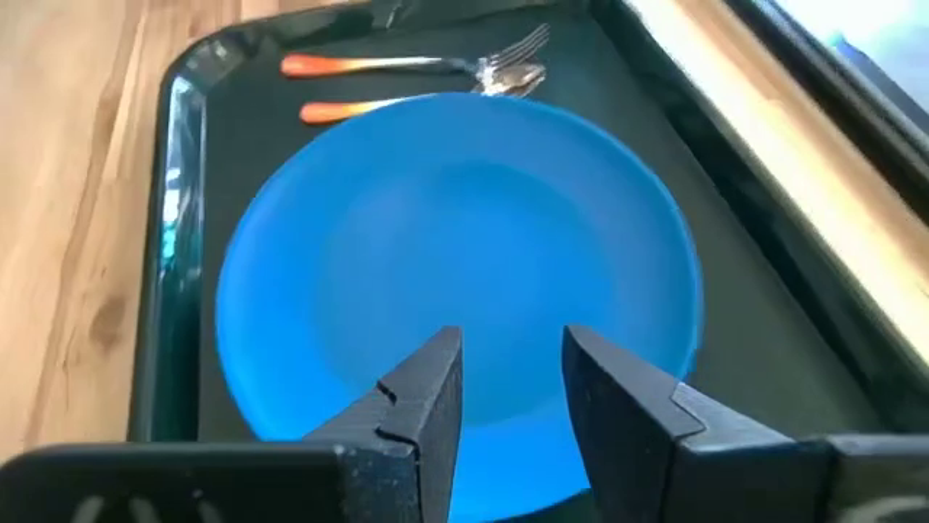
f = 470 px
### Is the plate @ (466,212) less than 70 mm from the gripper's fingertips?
No

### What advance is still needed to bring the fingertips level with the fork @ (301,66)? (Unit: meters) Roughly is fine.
0.30 m

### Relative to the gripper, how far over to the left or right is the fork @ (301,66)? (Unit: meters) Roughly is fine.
Left by 0.15 m

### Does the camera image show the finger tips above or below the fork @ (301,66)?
Below

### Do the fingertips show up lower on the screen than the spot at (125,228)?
Yes

